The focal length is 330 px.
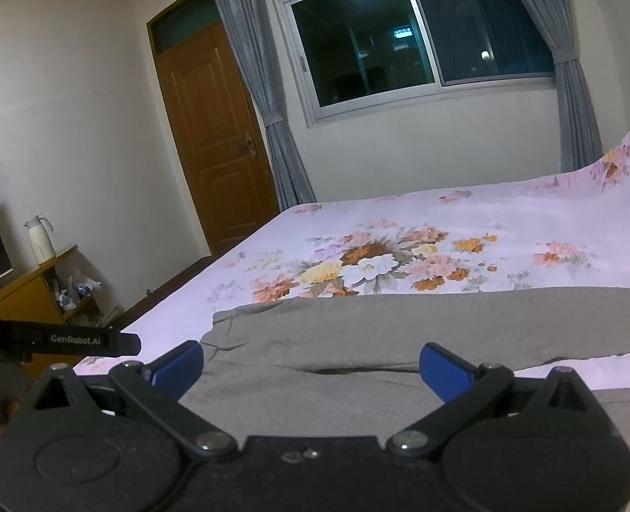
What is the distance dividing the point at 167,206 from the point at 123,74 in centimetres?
122.0

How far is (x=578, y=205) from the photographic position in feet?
2.345

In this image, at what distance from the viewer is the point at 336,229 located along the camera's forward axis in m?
1.118

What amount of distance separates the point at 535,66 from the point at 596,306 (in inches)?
71.99

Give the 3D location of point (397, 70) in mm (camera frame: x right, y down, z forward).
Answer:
(511, -1159, 1816)

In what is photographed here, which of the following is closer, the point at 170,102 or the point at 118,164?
the point at 118,164

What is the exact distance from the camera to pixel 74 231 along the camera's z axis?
1.797m

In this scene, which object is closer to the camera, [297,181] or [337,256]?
[337,256]

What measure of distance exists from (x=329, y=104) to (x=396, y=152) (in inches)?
21.86

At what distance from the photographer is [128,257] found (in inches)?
87.18

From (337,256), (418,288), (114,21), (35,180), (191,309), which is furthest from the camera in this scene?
(114,21)

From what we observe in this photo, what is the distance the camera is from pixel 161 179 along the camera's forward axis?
252.3 cm

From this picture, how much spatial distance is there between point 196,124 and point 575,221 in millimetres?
2562

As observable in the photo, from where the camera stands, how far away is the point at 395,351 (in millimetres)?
435

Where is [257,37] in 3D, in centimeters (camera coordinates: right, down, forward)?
(-36.8, -141.0, 180.0)

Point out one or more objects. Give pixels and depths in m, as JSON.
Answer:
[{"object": "pants", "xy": [366, 333], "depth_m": 0.506}]

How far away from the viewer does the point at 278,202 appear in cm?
226.8

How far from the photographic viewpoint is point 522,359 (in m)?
0.362
